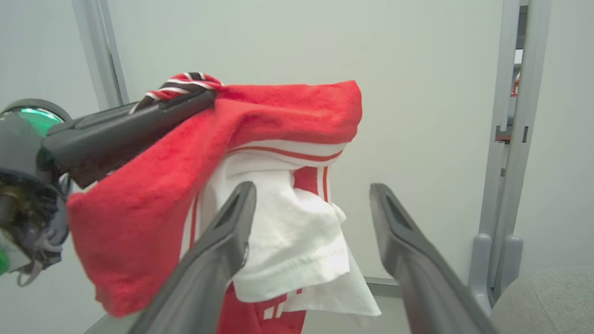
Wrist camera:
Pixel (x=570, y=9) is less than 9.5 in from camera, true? no
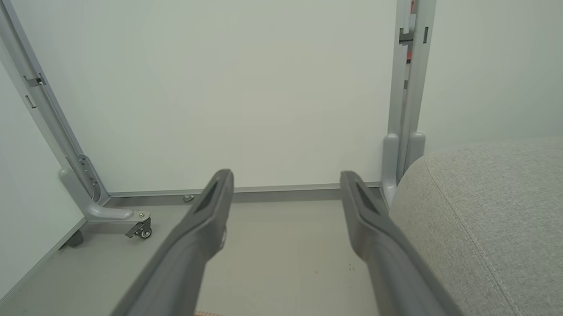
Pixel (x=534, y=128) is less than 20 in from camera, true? no
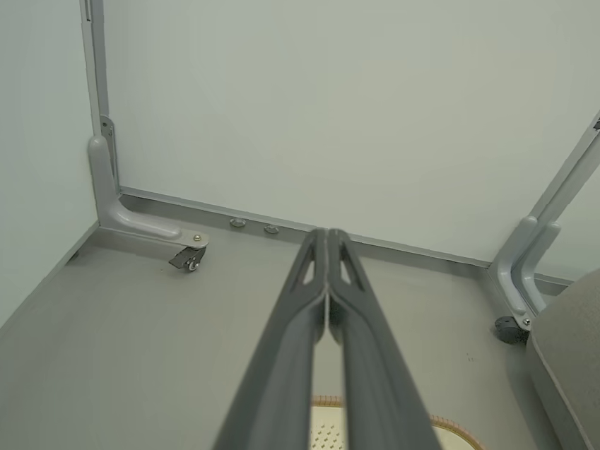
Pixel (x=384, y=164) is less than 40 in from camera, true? yes
